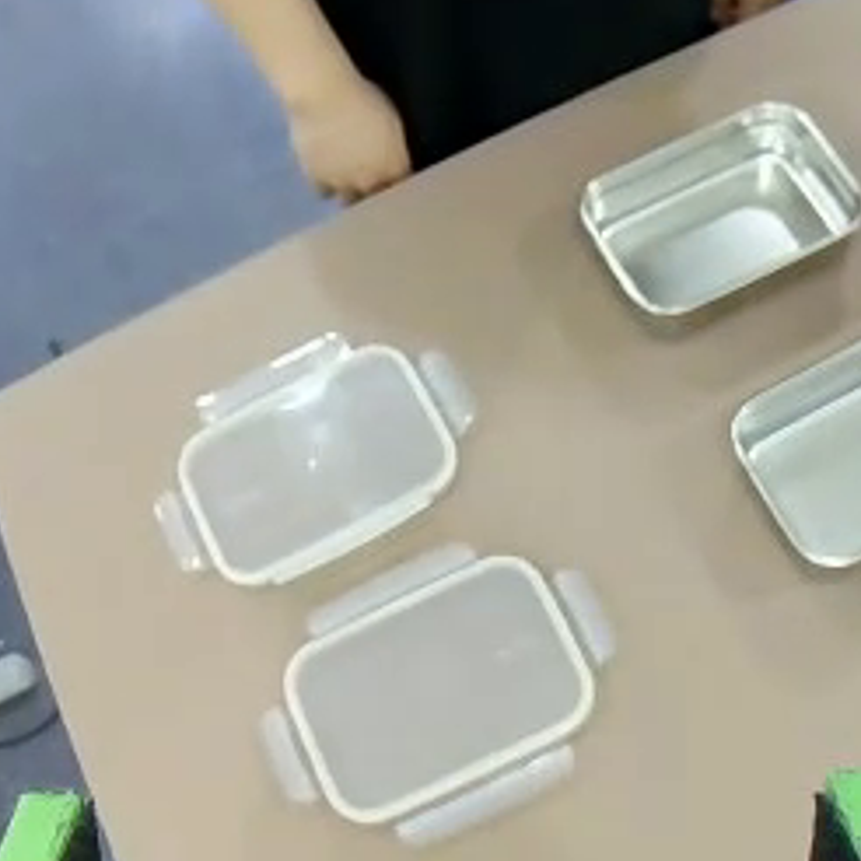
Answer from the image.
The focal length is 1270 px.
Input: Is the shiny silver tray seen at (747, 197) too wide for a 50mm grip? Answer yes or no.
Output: yes
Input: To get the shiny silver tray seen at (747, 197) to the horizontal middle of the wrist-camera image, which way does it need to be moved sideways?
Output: left
